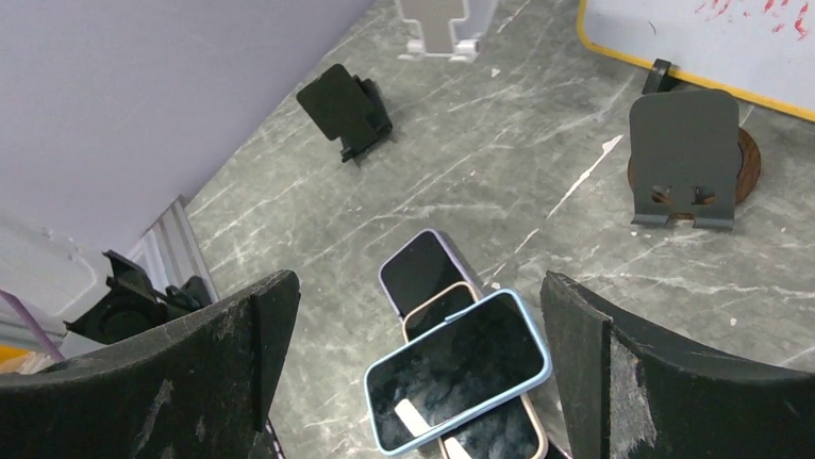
- Rejecting the object shown lower in the frame, which of the purple-cased phone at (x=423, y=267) or the dark grey bracket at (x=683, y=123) would be chosen?
1: the dark grey bracket
2: the purple-cased phone
- 1
- For the dark grey bracket to stay on its side of the gripper but get farther away, must it move right or left in the camera's view?
1: left
2: right
- 2
- Seen through the back of a slide of this image, which side holds the dark grey bracket, left or right?
1: right
2: left
- 2
